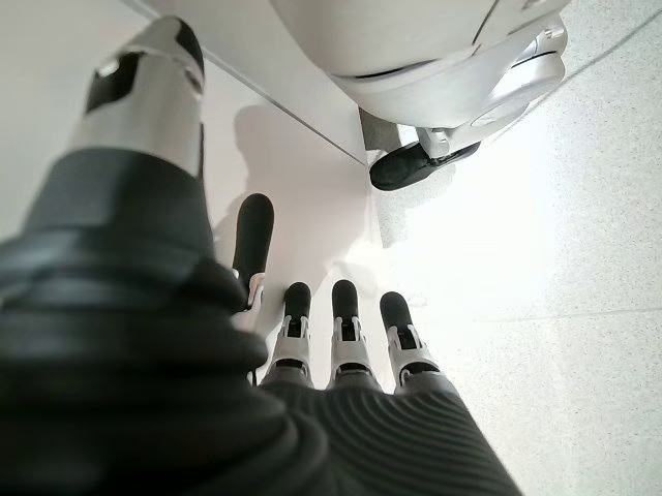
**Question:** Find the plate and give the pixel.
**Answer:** The camera can't see the plate from here.

**Question:** Where in the image do you see a pale floor, and how far from the camera (in cm)?
**Answer:** (538,269), 52.0 centimeters

**Question:** What distance is point (449,160) from the camera at? Give it in cm.
**Answer:** 50.3 centimeters

**Question:** how far away is point (248,59) from the camera in this shot
Give it in cm.
**Answer:** 17.6 centimeters

